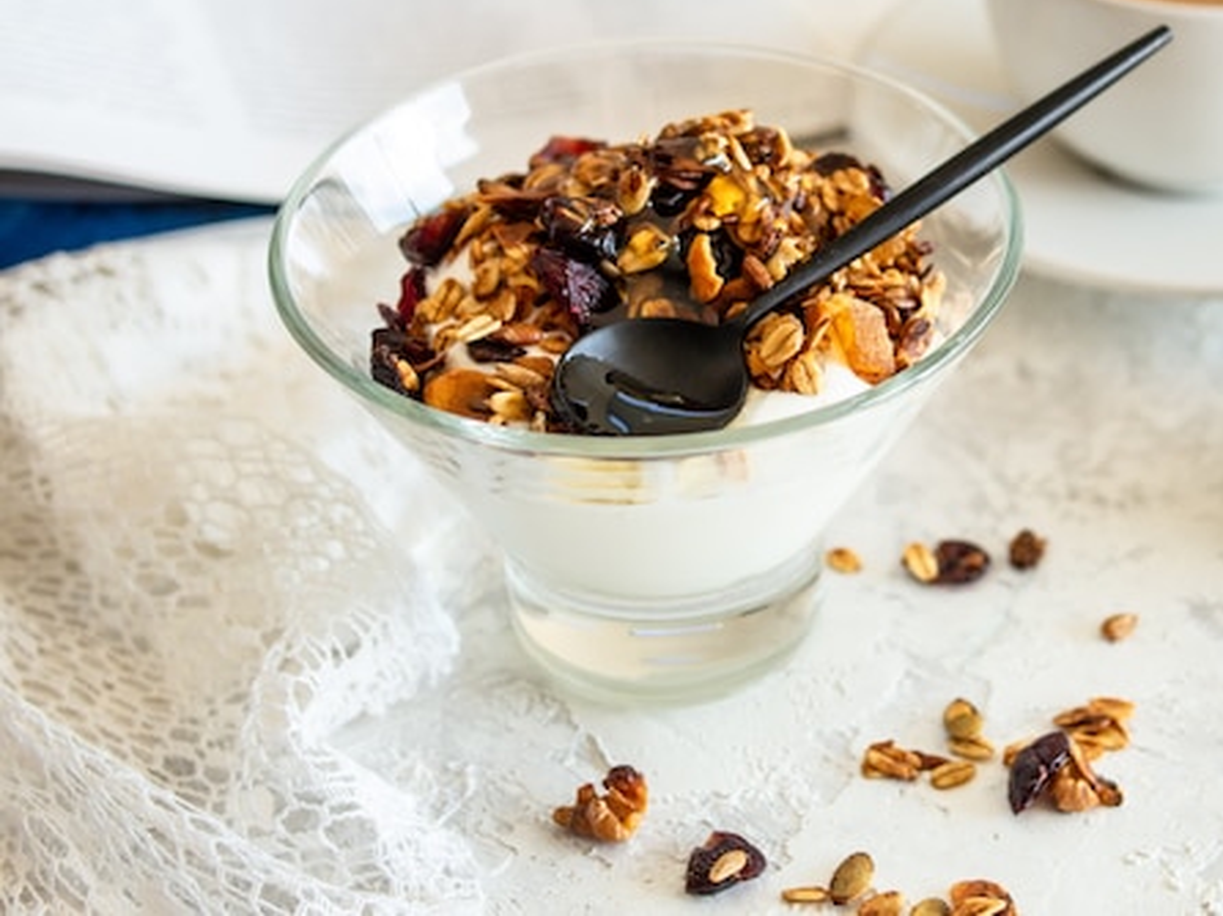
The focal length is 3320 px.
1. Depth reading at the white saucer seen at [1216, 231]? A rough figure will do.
706 mm
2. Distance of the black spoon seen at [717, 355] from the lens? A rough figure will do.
584 mm
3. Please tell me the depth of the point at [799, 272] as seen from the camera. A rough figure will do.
587 mm
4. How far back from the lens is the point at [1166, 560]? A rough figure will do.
637 mm
